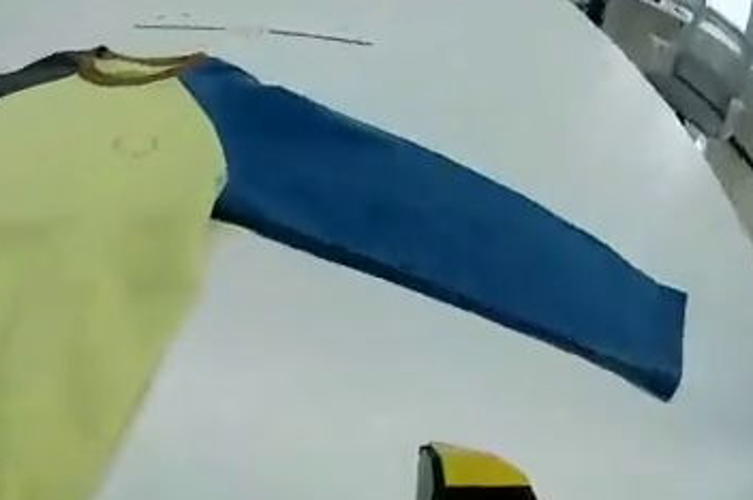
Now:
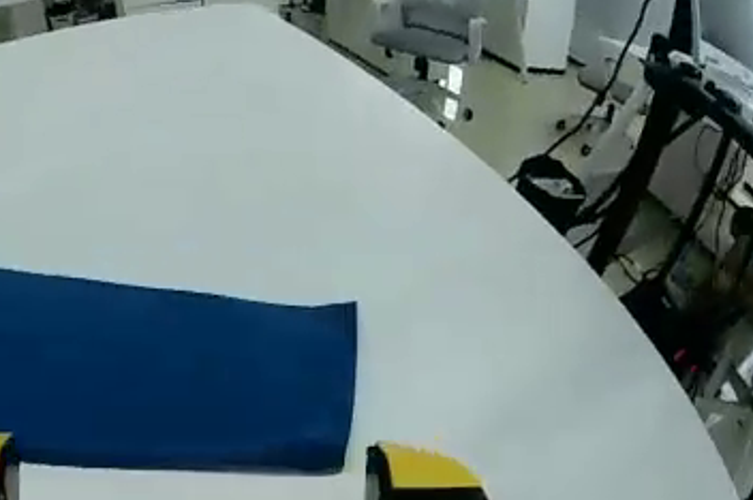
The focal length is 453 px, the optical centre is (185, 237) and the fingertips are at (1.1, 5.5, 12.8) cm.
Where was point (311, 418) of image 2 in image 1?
[658, 359]
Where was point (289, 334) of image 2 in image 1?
[643, 294]
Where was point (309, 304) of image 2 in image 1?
[656, 280]
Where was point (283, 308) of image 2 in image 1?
[640, 274]
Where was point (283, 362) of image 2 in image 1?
[643, 311]
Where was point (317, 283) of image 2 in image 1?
[649, 264]
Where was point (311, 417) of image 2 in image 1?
[658, 358]
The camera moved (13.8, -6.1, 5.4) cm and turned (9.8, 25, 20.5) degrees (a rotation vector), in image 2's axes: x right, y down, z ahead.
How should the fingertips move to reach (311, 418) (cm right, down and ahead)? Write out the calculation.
In image 1: (658, 359)
Lens distortion: too large to triangulate
Estimated depth ~ 17.6 cm
Right of the camera ~ 5.4 cm
Down from the camera ~ 7.7 cm
Offset = (right, down, depth) - fingertips = (5.4, 7.7, 17.6) - (1.1, 5.5, 12.8) = (4.3, 2.2, 4.8) cm
Between the fingers? no
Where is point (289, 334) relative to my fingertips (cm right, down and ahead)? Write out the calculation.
In image 1: (643, 294)
Lens distortion: too large to triangulate
Estimated depth ~ 21.4 cm
Right of the camera ~ 5.1 cm
Down from the camera ~ 4.8 cm
Offset = (right, down, depth) - fingertips = (5.1, 4.8, 21.4) - (1.1, 5.5, 12.8) = (4.0, -0.7, 8.6) cm
Between the fingers? no
